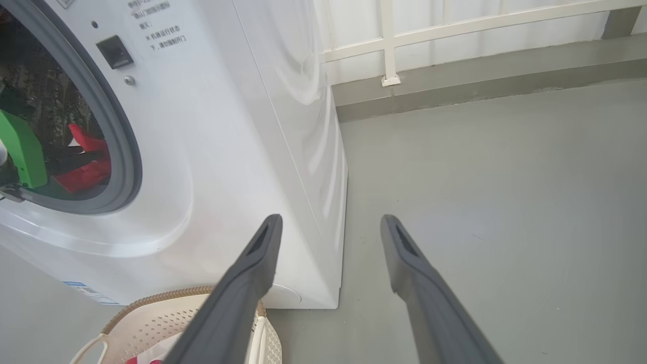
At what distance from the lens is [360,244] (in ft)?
1.727

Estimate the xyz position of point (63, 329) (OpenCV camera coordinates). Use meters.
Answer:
(-0.619, 0.359, 0.549)

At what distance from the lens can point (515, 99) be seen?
2.560 feet

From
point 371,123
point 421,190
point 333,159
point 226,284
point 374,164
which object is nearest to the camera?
point 226,284

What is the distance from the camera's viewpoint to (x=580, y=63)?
28.66 inches

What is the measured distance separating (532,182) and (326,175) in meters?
0.474

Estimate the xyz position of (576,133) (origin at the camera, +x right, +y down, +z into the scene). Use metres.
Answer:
(0.653, -0.119, 0.604)

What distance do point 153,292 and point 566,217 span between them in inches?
31.59

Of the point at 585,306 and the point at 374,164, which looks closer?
the point at 585,306

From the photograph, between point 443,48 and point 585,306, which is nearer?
point 585,306

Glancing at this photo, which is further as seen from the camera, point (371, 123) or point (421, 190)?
point (371, 123)

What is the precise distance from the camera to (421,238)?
1.646 feet

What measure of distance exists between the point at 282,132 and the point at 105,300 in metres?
0.606

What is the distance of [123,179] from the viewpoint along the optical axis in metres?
0.280

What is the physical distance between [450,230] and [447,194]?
0.346 feet

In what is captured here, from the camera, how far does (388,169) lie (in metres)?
0.689

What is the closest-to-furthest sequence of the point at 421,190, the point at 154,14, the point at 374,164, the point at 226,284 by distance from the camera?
the point at 226,284, the point at 154,14, the point at 421,190, the point at 374,164

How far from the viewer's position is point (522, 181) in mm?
542

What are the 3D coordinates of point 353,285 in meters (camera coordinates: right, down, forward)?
(0.059, 0.196, 0.460)

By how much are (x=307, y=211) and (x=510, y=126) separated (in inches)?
27.69

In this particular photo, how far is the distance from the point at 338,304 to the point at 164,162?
36.1cm

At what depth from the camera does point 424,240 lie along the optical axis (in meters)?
0.497

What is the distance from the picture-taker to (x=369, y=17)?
32.19 inches
